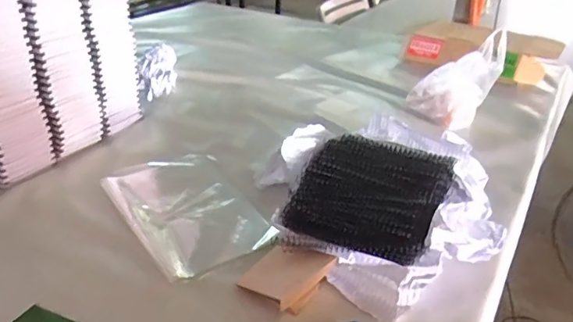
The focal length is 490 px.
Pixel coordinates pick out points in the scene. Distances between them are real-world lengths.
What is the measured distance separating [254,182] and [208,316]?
25.2 cm

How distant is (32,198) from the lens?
0.670 metres

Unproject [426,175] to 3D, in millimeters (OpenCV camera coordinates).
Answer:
(171, 18, 600)

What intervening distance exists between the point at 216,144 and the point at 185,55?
1.855 feet

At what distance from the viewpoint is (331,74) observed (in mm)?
1076

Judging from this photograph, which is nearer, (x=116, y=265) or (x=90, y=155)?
(x=116, y=265)

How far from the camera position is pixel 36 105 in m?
0.698

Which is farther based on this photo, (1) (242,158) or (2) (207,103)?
(2) (207,103)

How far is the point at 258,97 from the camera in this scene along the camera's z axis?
968 millimetres

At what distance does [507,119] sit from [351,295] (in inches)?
21.15

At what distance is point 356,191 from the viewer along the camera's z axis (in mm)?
600

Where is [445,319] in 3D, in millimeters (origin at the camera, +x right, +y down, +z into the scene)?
(170, 169, 525)

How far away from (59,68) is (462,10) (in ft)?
3.470

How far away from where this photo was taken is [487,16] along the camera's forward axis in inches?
52.01

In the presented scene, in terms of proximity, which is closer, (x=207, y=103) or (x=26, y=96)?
(x=26, y=96)

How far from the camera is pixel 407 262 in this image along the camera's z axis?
1.762 ft

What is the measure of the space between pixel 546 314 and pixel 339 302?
1209mm

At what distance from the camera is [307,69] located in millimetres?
1099

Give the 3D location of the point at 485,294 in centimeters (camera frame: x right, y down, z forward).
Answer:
(22.3, 14.9, 55.1)

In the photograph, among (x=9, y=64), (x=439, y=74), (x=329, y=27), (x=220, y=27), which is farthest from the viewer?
(x=220, y=27)

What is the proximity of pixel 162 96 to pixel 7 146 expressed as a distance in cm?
32.2

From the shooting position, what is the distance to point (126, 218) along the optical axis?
63.9 cm

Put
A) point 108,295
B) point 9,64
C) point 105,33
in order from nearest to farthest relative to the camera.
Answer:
point 108,295
point 9,64
point 105,33
